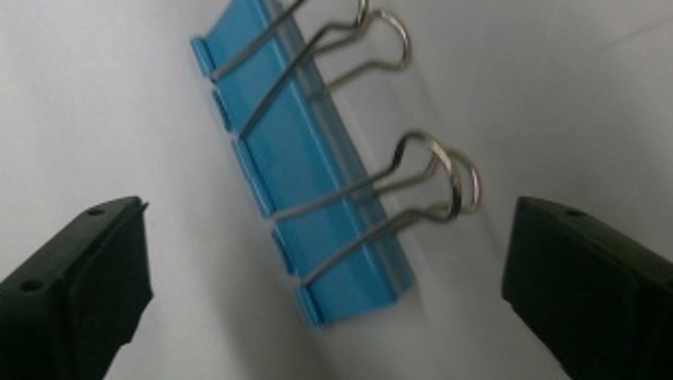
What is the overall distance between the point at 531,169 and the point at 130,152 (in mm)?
109

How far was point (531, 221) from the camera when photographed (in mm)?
90

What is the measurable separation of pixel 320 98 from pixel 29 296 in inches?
3.11

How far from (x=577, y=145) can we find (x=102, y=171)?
0.128 m

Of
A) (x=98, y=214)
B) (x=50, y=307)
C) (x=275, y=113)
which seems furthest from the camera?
(x=275, y=113)

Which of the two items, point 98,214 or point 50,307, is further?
point 98,214

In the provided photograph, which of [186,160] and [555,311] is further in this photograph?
[186,160]

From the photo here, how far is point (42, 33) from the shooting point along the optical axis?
131 millimetres

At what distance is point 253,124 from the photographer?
0.117 metres

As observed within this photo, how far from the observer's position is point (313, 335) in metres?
0.122

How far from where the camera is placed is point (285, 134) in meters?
0.111

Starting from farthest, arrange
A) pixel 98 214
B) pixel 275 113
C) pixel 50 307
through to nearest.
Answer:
pixel 275 113
pixel 98 214
pixel 50 307

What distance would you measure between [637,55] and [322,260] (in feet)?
0.324

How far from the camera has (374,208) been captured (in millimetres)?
115

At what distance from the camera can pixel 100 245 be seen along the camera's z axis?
2.83 inches

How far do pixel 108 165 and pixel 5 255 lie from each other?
4.0 centimetres

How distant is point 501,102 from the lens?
13.1cm

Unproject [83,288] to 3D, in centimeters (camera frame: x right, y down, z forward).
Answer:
(-3.7, 1.4, 6.4)

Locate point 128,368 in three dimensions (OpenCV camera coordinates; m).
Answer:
(-0.057, 0.049, 0.120)

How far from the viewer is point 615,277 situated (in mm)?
71

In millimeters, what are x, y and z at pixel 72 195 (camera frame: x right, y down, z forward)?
(-75, 1, 126)

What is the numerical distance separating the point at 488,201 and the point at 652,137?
45 millimetres
